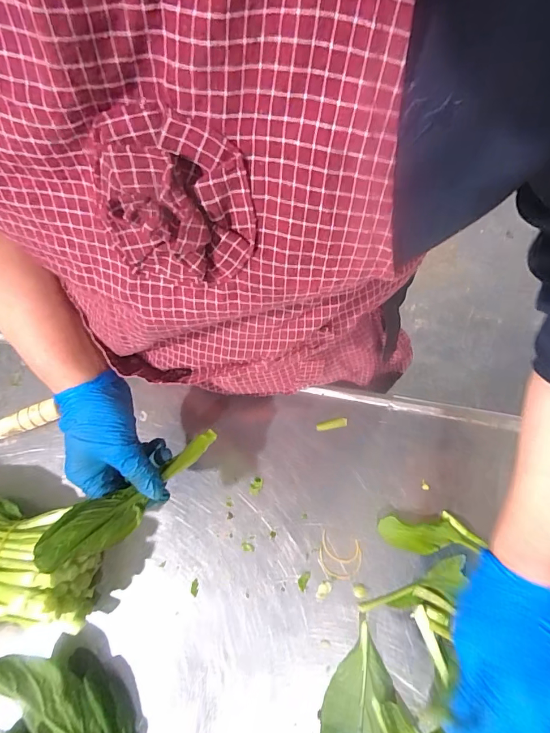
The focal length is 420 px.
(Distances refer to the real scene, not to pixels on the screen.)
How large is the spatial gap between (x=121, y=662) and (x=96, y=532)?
183 mm

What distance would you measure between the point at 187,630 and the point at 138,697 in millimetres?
71

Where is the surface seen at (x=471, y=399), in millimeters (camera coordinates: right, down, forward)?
(627, 106, 1337)

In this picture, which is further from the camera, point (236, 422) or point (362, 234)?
point (236, 422)

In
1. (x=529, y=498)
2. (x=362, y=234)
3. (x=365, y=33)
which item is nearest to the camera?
(x=365, y=33)

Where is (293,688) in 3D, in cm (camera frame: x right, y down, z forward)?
(1.8, 30.7, 39.9)

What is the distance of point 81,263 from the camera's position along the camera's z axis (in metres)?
0.222

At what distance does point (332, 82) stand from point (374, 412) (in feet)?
1.290

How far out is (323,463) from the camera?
0.474 meters

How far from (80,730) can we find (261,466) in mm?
285

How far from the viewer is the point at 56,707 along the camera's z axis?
1.228 feet

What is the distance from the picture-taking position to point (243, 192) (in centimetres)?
17.6

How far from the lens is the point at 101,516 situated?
0.344 m

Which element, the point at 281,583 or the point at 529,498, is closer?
the point at 529,498

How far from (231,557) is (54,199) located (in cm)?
37.8

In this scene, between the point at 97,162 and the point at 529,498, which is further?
the point at 529,498

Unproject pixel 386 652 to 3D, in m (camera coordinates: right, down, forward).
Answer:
(0.106, 0.274, 0.401)

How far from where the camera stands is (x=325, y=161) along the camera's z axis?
0.521 ft

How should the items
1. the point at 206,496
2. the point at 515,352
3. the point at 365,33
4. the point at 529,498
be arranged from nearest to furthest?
the point at 365,33 → the point at 529,498 → the point at 206,496 → the point at 515,352

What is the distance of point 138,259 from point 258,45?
10.1 cm

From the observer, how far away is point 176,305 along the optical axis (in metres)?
0.224

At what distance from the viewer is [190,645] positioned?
0.420m

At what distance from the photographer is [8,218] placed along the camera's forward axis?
213 millimetres
